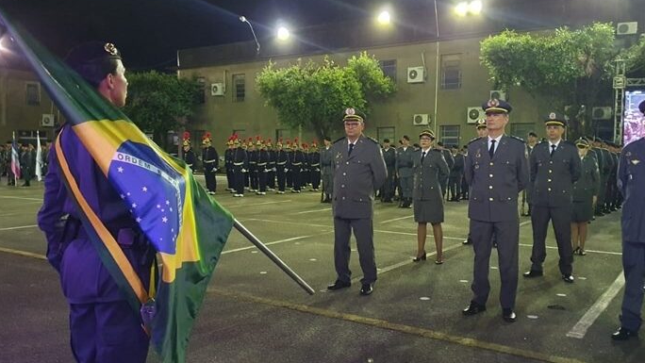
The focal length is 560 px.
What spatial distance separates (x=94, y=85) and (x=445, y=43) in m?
30.2

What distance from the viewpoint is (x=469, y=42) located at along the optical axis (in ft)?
98.1

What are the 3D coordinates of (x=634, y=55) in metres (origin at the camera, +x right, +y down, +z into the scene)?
(13.53, -5.49, 23.71)

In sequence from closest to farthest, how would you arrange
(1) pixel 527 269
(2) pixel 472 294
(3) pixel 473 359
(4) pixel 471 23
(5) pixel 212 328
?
(3) pixel 473 359
(5) pixel 212 328
(2) pixel 472 294
(1) pixel 527 269
(4) pixel 471 23

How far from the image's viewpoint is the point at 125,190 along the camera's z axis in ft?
7.14

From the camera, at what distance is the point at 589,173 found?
945cm

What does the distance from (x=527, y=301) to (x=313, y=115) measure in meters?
26.3

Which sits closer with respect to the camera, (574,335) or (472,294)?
(574,335)

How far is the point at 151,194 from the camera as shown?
2214 millimetres

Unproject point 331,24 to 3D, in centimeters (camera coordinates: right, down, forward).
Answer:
(57, -986, 3512)

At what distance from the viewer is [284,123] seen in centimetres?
3343

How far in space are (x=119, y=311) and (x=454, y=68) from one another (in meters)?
30.4

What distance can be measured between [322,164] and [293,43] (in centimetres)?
2169

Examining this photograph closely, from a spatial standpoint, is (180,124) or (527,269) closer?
(527,269)

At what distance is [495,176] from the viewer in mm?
5764

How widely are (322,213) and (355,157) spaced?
8.09 meters

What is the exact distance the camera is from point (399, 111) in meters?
32.9

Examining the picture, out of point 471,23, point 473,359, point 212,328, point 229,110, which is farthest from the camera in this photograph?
point 229,110

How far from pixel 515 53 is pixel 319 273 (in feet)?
67.9

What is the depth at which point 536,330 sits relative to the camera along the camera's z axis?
5.08 meters

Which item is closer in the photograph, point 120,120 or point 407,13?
point 120,120

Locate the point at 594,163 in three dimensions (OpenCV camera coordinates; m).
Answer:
(4.78, -0.32, 9.63)

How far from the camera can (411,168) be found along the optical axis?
1658 cm
